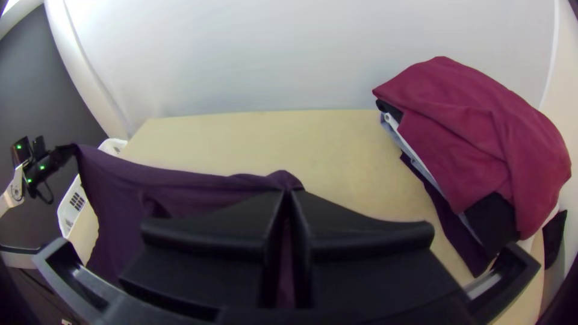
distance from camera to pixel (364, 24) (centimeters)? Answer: about 36.0 centimeters
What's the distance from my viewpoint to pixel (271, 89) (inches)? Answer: about 21.4 inches
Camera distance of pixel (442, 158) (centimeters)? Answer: about 19.2 centimeters
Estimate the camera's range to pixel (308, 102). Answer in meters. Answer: about 0.535 meters
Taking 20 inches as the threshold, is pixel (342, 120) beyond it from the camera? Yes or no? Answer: no
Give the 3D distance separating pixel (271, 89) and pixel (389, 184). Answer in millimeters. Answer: about 384 millimeters
